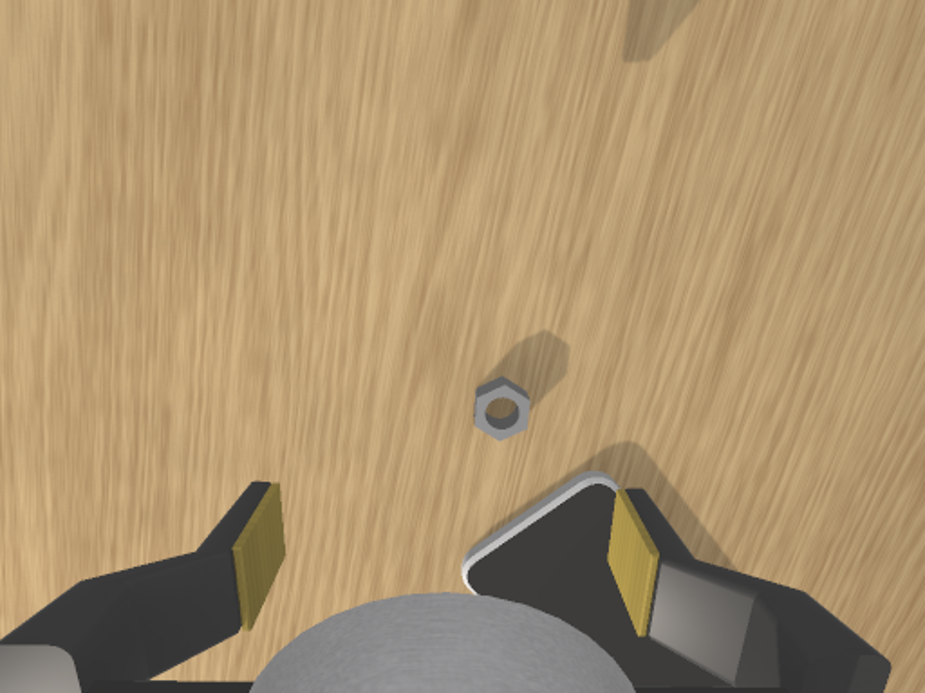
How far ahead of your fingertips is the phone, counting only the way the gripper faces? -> 5.9 cm
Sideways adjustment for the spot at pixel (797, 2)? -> 11.0 cm to the right
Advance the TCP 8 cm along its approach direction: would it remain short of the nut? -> no
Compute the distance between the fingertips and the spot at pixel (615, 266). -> 10.7 cm
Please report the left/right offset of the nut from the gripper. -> 2.2 cm to the right
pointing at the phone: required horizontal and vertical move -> 5.0 cm to the right, 7.0 cm down
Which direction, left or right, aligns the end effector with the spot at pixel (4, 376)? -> left
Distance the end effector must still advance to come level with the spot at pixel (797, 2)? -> 7.4 cm
